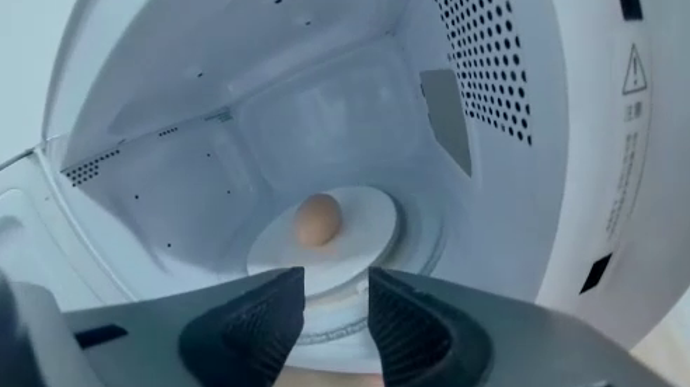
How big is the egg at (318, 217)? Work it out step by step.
Physical size ≈ 4.6 cm
Opposite edges: (318, 194), (318, 247)
Size in the image = 247 - 194 = 53 px
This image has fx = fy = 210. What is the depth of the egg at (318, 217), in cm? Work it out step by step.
Depth = focal length × physical size / size in the image = 210 × 4.6 / 53 = 18.2 cm
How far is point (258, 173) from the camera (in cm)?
35.1
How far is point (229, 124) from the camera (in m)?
0.311
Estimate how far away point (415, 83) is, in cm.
21.8
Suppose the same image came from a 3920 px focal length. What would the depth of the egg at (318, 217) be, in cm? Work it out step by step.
Depth = focal length × physical size / size in the image = 3920 × 4.6 / 53 = 340.2 cm
